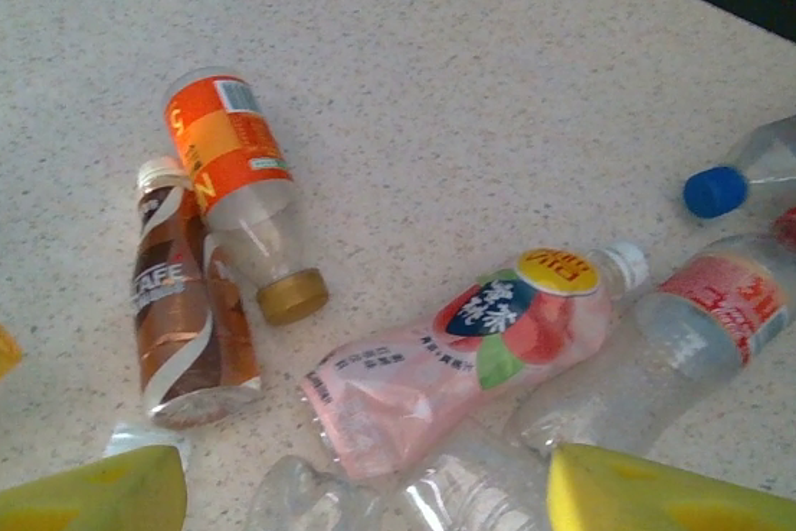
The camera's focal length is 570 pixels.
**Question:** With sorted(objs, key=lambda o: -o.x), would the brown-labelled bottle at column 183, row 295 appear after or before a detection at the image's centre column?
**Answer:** After.

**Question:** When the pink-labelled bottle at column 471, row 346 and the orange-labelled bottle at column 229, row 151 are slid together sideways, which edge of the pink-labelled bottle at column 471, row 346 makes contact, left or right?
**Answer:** Left.

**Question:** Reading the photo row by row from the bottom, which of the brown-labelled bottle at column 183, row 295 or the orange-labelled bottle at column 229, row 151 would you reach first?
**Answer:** The brown-labelled bottle.

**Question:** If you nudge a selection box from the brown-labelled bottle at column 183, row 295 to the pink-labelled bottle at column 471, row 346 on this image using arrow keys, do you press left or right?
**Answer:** Right.

